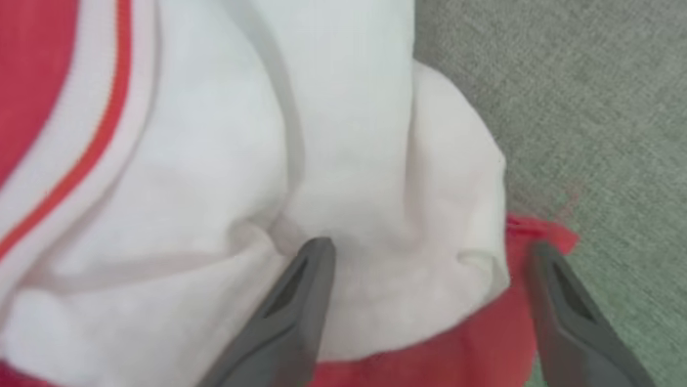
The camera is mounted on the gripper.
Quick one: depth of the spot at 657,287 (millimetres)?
107 mm.
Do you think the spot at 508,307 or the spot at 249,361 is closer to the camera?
The spot at 249,361.
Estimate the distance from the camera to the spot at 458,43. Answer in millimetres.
115 mm.
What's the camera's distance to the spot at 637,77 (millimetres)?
110 mm.
